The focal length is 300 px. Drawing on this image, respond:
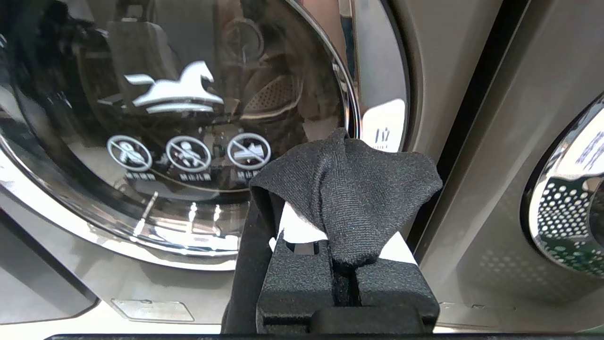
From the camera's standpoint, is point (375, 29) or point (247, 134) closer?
point (375, 29)

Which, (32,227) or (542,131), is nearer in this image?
(542,131)

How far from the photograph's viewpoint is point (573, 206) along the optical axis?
0.404 m

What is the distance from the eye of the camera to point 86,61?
300 millimetres

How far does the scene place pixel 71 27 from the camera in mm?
277

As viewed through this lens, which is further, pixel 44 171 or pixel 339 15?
pixel 44 171

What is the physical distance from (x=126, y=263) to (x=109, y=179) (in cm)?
20.5

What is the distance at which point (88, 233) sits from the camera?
464 millimetres

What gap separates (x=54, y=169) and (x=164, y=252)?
0.653 feet

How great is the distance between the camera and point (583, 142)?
0.341m

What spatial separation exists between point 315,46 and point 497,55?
205mm

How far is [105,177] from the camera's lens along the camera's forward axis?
0.406 meters

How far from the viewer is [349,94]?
1.073ft

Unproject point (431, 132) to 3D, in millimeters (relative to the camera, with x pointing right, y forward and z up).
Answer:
(155, 369, 46)

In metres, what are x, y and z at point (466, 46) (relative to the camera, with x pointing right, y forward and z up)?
(0.161, 0.300, 0.121)

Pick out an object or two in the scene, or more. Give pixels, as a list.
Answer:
- black garment (349, 188)

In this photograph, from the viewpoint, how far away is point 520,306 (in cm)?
62.8

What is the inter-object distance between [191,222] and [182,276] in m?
0.157
